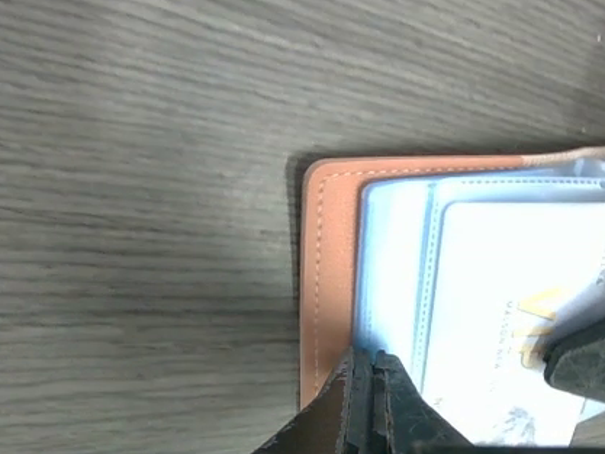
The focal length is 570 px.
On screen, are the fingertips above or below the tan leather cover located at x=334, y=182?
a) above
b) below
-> b
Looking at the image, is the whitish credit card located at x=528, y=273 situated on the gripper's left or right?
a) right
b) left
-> a
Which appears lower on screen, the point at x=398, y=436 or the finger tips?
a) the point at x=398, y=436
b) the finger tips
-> a
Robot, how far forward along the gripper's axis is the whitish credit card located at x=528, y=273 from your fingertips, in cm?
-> 1.9 centimetres
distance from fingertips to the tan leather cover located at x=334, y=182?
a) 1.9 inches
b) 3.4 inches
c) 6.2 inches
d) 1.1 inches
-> a
